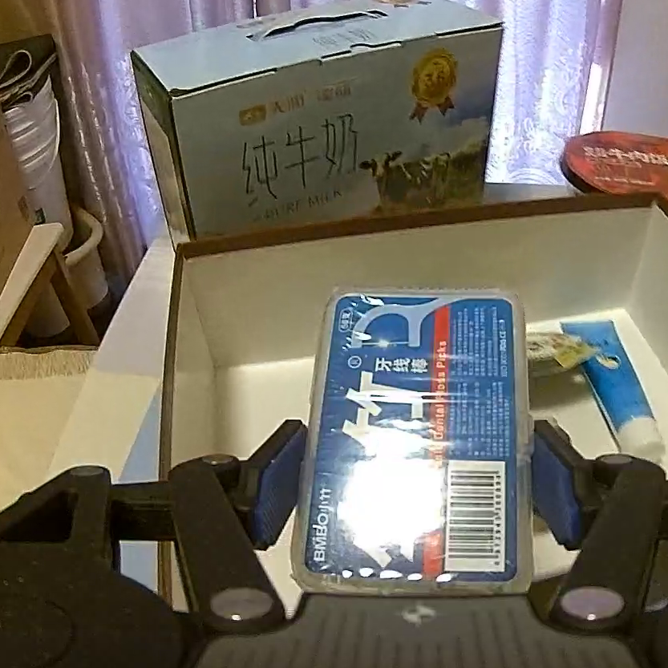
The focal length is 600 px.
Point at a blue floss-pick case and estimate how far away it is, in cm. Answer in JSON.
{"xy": [418, 419], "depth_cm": 13.8}
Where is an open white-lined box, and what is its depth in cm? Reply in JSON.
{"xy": [661, 257], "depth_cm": 42.1}
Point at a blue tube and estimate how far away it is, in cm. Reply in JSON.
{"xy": [609, 370], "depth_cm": 41.4}
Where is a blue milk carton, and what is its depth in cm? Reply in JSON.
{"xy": [325, 121], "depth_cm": 40.0}
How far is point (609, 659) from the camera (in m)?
0.05
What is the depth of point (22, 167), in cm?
111.4
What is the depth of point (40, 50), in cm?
110.6
